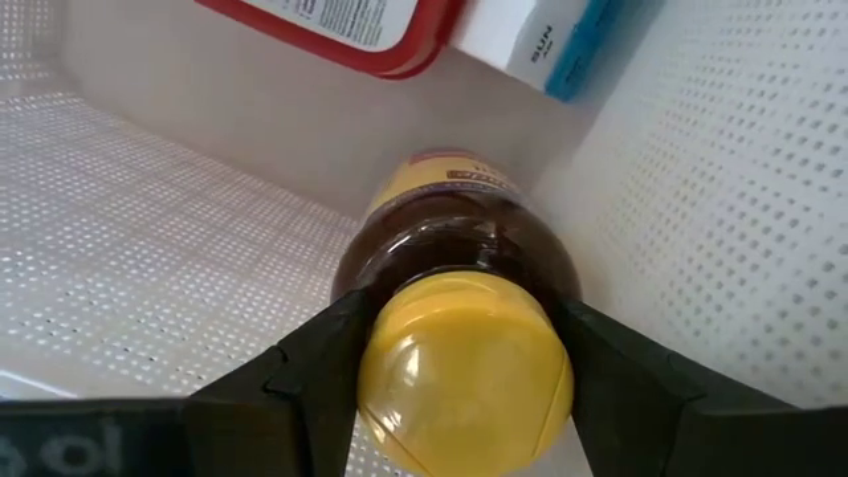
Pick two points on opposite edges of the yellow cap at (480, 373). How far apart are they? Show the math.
Real size ≈ 4.2 cm
Edge pixels: (359, 373), (573, 373)
Size in pixels = 573 - 359 = 214 px
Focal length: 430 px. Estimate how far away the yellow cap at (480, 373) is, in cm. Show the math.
Distance from the camera = focal length * real size / size in pixels = 430 * 4.2 / 214 = 8.4 cm
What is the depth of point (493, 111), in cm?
22.9
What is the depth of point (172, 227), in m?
0.196
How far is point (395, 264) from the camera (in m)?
0.104
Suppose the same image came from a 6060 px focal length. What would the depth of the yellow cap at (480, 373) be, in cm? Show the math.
Distance from the camera = focal length * real size / size in pixels = 6060 * 4.2 / 214 = 118.9 cm
